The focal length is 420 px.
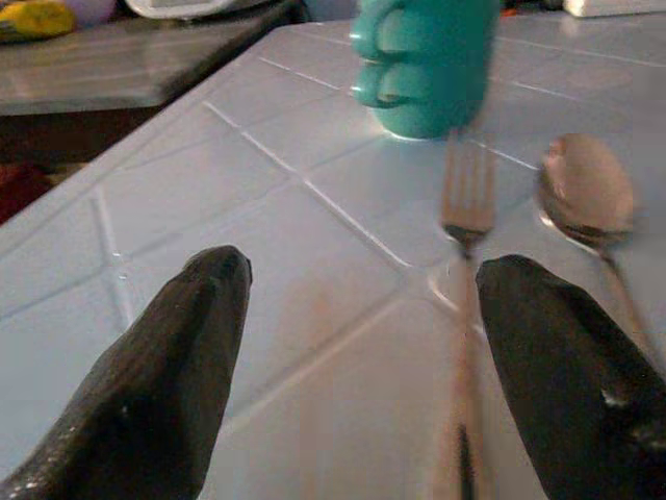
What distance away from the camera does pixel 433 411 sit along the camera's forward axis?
0.12 m

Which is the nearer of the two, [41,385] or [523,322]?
[523,322]

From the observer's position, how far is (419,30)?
215 millimetres

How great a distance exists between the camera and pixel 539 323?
7.5 centimetres

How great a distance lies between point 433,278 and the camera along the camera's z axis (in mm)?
163

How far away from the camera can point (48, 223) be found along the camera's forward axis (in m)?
0.23

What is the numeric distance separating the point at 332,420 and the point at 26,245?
184mm

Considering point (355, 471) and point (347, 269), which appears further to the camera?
point (347, 269)

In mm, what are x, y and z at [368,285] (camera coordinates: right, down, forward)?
(14, 16, 164)

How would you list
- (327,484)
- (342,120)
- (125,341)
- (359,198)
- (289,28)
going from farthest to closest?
(289,28)
(342,120)
(359,198)
(327,484)
(125,341)

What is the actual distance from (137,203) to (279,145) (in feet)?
0.31

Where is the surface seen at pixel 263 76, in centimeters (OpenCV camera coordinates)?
(-6.6, -16.1, 40.7)

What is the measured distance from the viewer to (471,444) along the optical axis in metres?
0.11

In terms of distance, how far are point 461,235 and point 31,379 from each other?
16.9 centimetres

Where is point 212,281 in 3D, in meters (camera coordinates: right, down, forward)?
(-0.022, 0.007, 0.079)

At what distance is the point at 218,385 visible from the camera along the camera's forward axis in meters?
0.08

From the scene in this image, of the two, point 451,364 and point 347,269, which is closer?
point 451,364

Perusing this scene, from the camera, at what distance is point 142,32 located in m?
0.70

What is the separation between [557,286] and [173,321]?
6.8 centimetres

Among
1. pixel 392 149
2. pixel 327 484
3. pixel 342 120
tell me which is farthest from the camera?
pixel 342 120

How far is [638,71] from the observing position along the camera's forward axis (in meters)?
0.32

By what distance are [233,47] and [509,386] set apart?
0.60m

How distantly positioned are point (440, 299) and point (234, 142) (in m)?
0.19
